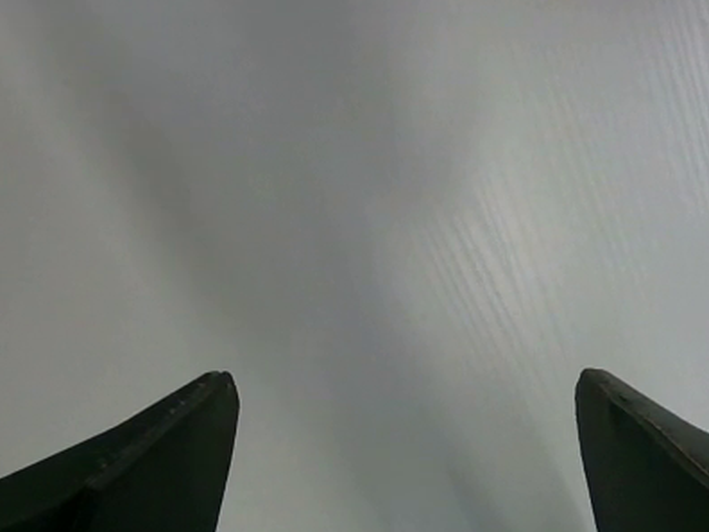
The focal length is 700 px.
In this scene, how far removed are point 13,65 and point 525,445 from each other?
0.278 metres

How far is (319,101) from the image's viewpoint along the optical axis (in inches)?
11.39

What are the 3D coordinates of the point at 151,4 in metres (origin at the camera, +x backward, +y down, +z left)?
(-0.282, -0.101, 0.079)

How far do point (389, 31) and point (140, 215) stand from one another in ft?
0.424

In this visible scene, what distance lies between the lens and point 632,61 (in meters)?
0.280

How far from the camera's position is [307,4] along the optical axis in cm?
27.9

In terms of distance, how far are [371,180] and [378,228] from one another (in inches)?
0.83

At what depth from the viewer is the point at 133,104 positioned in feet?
0.960

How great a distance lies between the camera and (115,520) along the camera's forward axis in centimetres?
8.9

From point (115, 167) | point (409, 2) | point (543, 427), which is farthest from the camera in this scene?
point (543, 427)

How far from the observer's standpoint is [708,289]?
30.6 cm

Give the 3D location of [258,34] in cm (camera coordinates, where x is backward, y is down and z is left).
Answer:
(-28.3, -9.1, 3.7)

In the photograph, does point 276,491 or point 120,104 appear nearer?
point 120,104

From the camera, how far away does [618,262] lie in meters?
0.304

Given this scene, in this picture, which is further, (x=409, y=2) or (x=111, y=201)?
(x=111, y=201)

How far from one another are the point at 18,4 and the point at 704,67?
0.898 feet

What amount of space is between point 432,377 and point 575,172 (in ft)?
0.366

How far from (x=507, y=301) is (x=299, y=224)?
98 mm

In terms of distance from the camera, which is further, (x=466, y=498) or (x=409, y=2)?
(x=466, y=498)

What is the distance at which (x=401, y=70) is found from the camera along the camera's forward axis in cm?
28.5

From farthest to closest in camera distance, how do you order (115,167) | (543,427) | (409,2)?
(543,427) > (115,167) > (409,2)

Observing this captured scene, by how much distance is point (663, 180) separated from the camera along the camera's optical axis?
293mm

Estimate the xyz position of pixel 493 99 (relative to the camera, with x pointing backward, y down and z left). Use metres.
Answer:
(-0.286, -0.068, -0.057)
